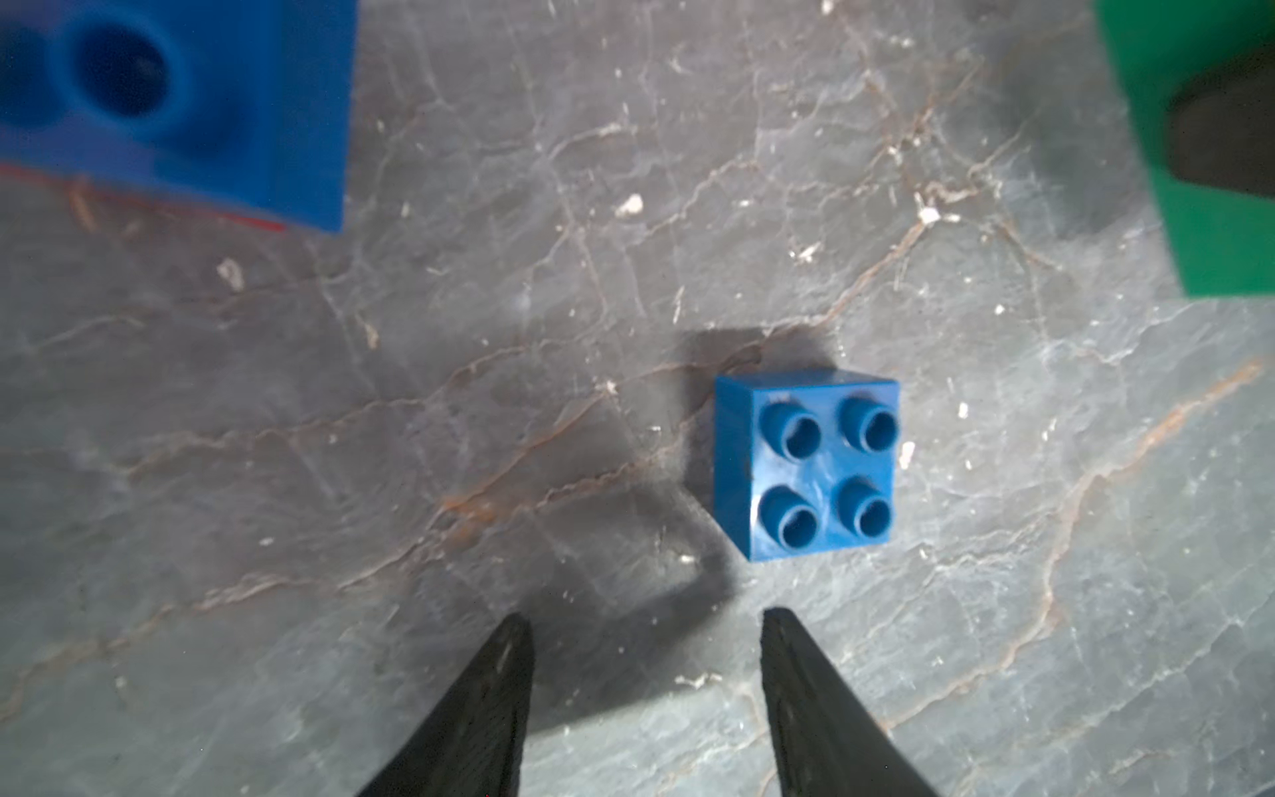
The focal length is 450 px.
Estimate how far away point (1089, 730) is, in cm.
14.6
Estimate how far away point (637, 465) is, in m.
0.097
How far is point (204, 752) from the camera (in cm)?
8.6
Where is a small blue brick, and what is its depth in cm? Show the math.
Pixel: (807, 430)
Opposite edges: (715, 464), (893, 467)
Size in the image = √((893 - 715)² + (467 - 464)²) = 178 px
Real size ≈ 3.5 cm
Distance from the camera = focal length · real size / size in the image = 450 · 3.5 / 178 = 8.8 cm
